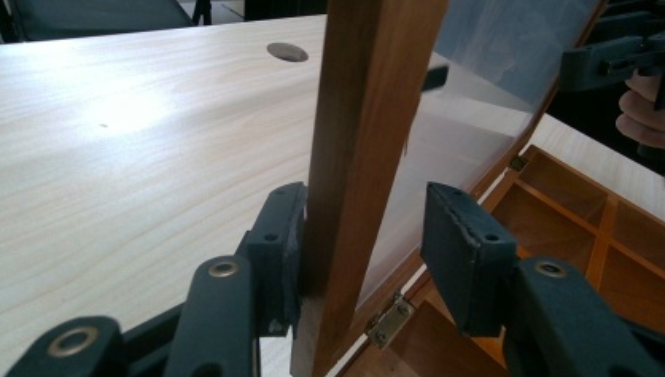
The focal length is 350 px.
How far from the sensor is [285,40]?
0.428 metres

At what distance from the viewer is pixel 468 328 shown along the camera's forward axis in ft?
0.242

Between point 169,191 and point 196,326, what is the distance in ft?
0.601

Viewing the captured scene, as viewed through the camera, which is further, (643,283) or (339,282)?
(643,283)

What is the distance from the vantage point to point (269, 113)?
30.5 centimetres

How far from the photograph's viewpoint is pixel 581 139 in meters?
0.447

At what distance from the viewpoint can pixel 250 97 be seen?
315mm

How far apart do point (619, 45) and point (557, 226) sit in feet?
0.351

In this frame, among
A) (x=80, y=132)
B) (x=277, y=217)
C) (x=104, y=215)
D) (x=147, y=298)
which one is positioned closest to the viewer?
(x=277, y=217)

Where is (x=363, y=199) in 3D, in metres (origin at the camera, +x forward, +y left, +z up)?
(0.066, -0.006, -0.002)

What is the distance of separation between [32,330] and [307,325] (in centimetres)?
13.9

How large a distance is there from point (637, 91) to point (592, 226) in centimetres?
10.5

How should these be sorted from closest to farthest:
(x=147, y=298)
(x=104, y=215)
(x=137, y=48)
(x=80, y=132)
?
(x=147, y=298) → (x=104, y=215) → (x=80, y=132) → (x=137, y=48)

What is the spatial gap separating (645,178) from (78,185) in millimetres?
562

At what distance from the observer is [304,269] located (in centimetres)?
7.8

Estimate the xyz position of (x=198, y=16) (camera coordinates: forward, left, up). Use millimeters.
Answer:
(936, 369, 472)

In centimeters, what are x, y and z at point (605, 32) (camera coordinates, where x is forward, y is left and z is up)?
(23.5, -18.6, 10.6)

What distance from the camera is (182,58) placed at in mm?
336

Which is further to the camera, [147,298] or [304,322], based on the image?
[147,298]

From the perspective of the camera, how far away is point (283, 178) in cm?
25.0

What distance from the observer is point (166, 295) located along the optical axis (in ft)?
0.557

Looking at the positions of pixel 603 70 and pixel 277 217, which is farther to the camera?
pixel 603 70

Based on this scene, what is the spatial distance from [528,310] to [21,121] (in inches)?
11.79
